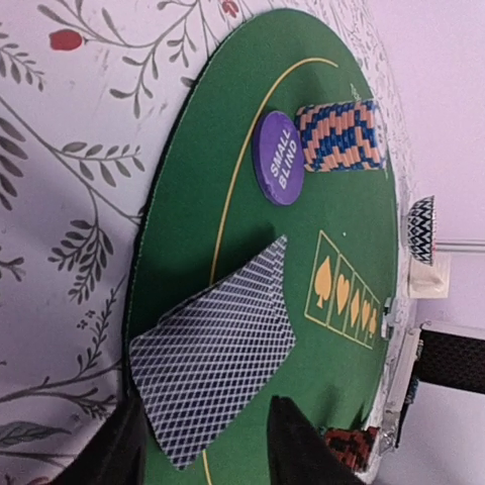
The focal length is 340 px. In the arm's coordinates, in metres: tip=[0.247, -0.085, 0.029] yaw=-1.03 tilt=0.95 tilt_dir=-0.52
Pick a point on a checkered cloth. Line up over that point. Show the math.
Checkered cloth: pixel (214, 349)
Spot straight below the gripper: (163, 393)
Gap right in the image ≈ 0.025 m
Gap up in the image ≈ 0.009 m
Image right, in the arm's axes = (cos(yaw), sin(yaw)) = (cos(-1.03), sin(-1.03)) = (0.515, -0.857)
Image up, in the arm's axes = (-sin(yaw), cos(yaw)) = (0.857, 0.515)
Move = gap right · image right + gap up · image up = 0.025 · (0.515, -0.857) + 0.009 · (0.857, 0.515) = (0.021, -0.017) m
Target = tip + move = (0.247, -0.085) + (0.021, -0.017) = (0.268, -0.102) m
Length of the move = √(0.021² + (-0.017)²) = 0.027 m
Lined up to begin with (within 0.02 m)? 0.027 ≥ 0.02, so no
